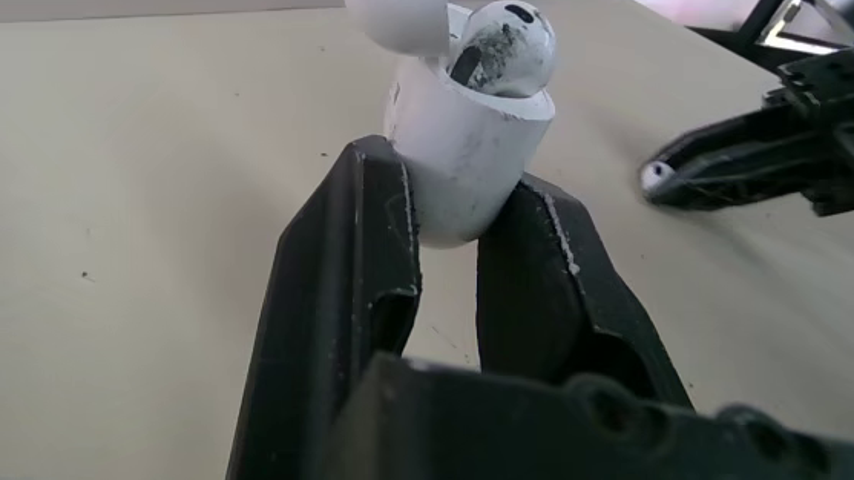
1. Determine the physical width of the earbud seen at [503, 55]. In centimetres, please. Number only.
1.2
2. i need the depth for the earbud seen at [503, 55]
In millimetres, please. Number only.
76
